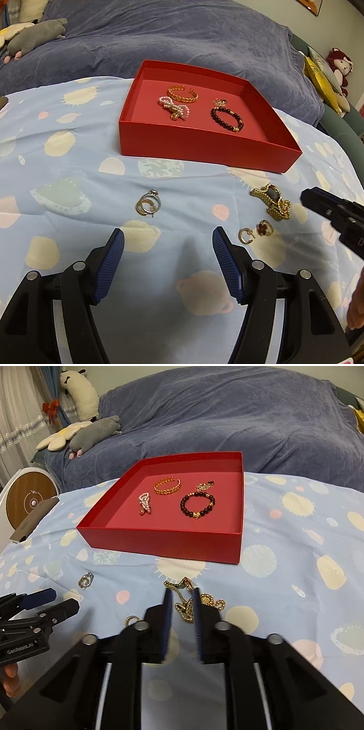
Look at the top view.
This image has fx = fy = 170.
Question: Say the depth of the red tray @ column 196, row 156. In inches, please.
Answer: around 7.9in

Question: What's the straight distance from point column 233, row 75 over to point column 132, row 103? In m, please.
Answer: around 0.698m

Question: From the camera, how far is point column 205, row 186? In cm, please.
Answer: around 19.1cm

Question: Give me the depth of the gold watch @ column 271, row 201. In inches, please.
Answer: around 7.8in

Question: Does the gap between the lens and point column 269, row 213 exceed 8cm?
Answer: yes

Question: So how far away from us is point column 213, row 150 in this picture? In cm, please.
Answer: around 19.4cm

